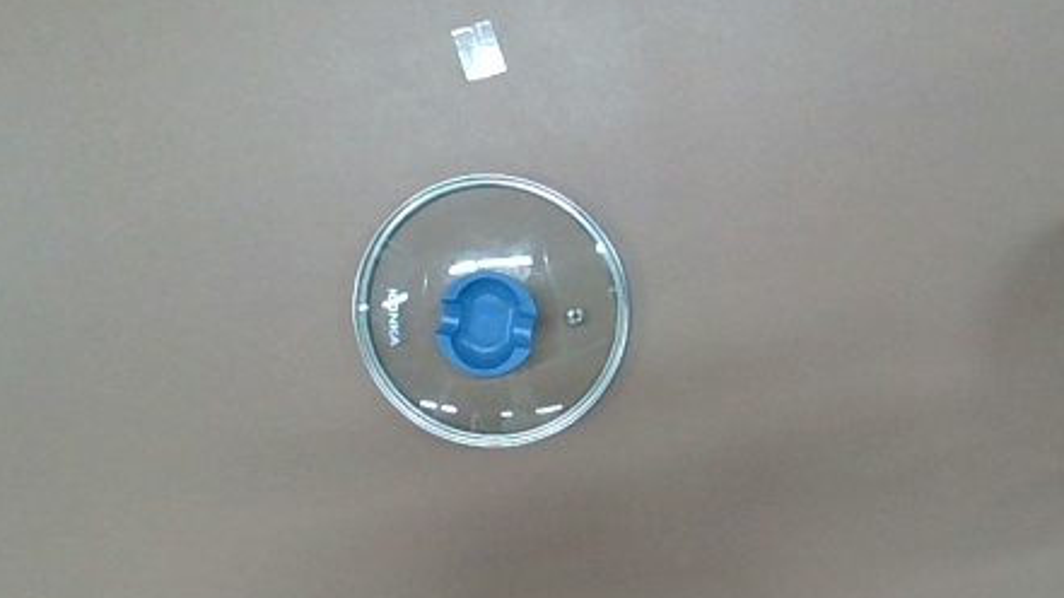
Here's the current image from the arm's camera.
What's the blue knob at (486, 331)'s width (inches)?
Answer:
2.1 inches
